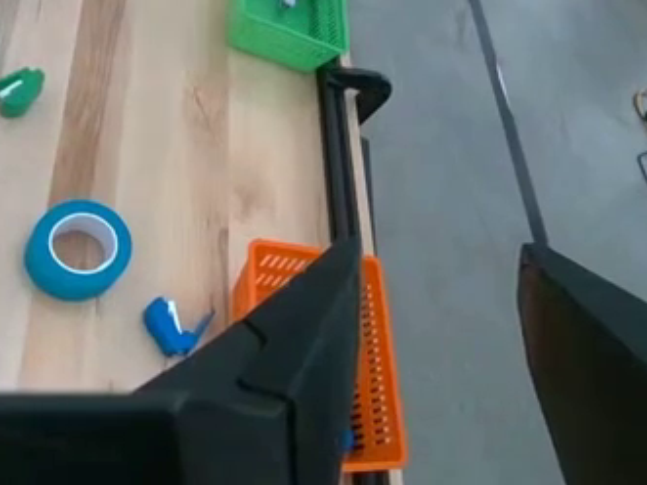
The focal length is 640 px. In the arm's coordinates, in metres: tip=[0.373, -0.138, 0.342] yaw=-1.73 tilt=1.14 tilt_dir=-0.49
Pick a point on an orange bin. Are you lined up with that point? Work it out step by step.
Orange bin: pixel (278, 261)
Where the gripper would land if lowered straight down: below the picture
Offset right in the picture ≈ 0.112 m
Offset up in the picture ≈ 0.179 m
Picture right, in the arm's axes = (cos(yaw), sin(yaw)) = (cos(-1.73), sin(-1.73)) = (-0.159, -0.987)
Picture up, in the arm's axes = (-sin(yaw), cos(yaw)) = (0.987, -0.159)
Move = offset right × picture right + offset up × picture up = 0.112 × (-0.159, -0.987) + 0.179 × (0.987, -0.159) = (0.159, -0.139) m
Target = tip + move = (0.373, -0.138) + (0.159, -0.139) = (0.532, -0.277) m
Length of the move = √(0.159² + (-0.139)²) = 0.211 m
Lined up (within 0.02 m)? 0.211 ≥ 0.02, so no
